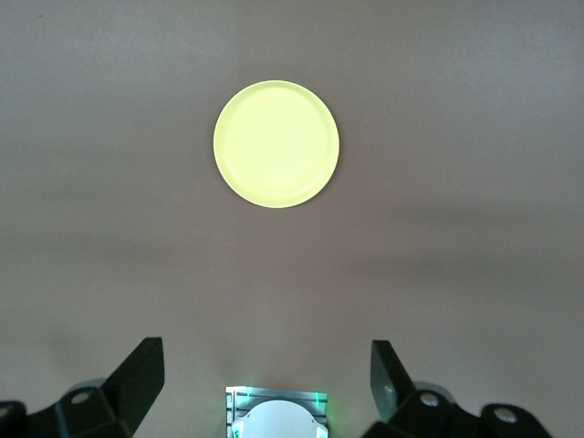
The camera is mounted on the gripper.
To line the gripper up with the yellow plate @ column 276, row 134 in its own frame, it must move 145 mm up.
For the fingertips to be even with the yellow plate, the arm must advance 384 mm.
